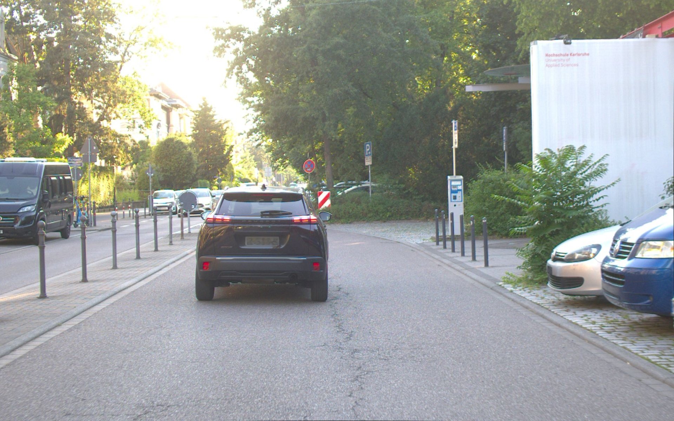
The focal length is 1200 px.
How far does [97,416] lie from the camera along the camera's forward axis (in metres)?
8.05

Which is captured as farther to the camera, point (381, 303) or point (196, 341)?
point (381, 303)

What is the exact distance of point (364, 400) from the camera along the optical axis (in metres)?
8.63

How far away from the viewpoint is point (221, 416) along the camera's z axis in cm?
811

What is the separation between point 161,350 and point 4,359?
4.67 ft

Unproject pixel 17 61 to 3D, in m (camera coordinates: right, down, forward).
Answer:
(-20.80, -9.42, 78.82)

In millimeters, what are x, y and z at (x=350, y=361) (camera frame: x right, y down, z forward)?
(136, 1358, 10608)

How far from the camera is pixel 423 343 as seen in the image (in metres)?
11.9

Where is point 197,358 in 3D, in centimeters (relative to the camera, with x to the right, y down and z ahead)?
(-122, 134, 1068)

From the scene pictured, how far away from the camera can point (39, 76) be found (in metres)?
73.2

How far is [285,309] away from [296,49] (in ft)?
114

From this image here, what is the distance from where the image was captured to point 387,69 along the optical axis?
56690 millimetres

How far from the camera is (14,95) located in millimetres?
73633

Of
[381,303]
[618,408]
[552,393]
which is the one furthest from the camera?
[381,303]

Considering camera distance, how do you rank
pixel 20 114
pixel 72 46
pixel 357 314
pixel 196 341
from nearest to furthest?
pixel 196 341
pixel 357 314
pixel 20 114
pixel 72 46

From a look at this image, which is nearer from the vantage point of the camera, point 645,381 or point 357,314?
point 645,381

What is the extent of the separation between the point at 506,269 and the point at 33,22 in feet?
210

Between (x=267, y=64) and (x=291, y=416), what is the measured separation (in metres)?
46.8

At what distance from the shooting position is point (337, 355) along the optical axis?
1100 centimetres

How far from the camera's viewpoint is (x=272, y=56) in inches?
1995

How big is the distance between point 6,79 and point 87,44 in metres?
5.66

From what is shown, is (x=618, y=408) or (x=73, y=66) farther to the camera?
(x=73, y=66)

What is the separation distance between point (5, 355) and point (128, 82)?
69.6m
